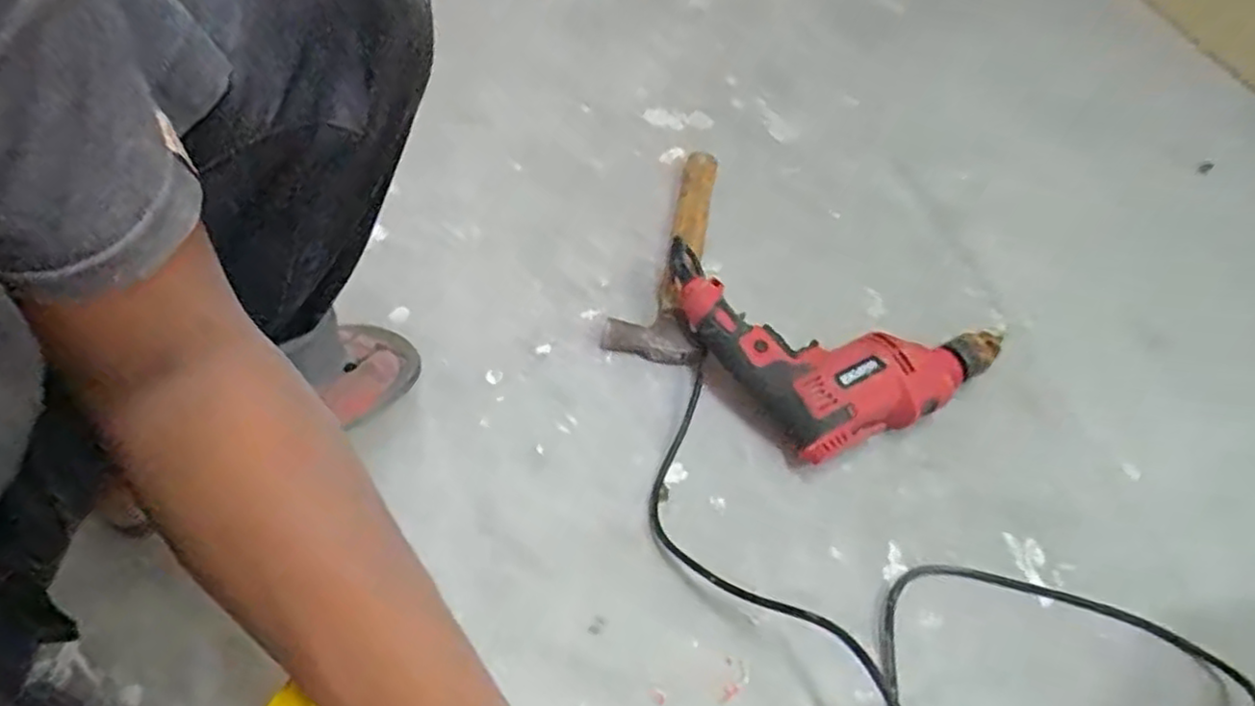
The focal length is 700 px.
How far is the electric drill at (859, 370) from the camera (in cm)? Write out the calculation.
Opposite edges: (670, 253), (999, 352)
Physical span across the view ≈ 32.9 cm
Span in pixels = √((999 − 670)² + (352 − 253)²) = 344 px
Distance from the camera = focal length × physical span / span in pixels = 700 × 32.9 / 344 = 66.9 cm
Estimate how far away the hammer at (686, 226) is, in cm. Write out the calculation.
Opposite edges: (694, 152), (673, 366)
Physical span across the view ≈ 22.4 cm
Span in pixels = √((694 − 673)² + (366 − 152)²) = 215 px
Distance from the camera = focal length × physical span / span in pixels = 700 × 22.4 / 215 = 72.9 cm
